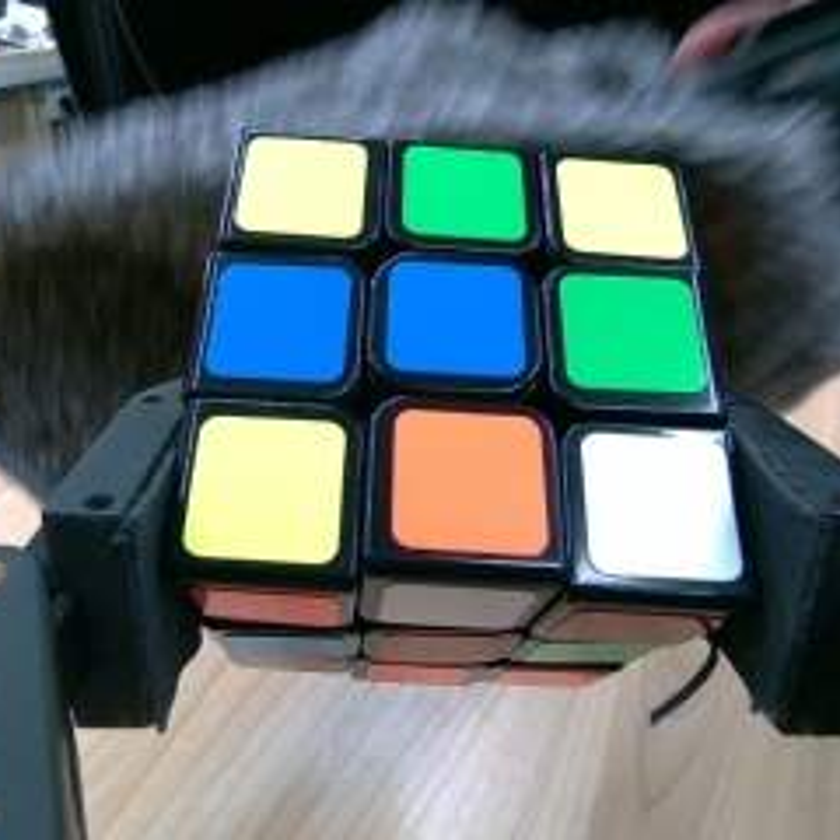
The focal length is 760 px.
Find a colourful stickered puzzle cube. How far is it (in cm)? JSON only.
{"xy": [456, 516], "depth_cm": 8.2}
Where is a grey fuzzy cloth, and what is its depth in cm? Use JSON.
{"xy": [50, 260], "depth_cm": 13.1}
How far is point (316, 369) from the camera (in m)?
0.09
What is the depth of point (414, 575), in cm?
8.0
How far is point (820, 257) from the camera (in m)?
0.12
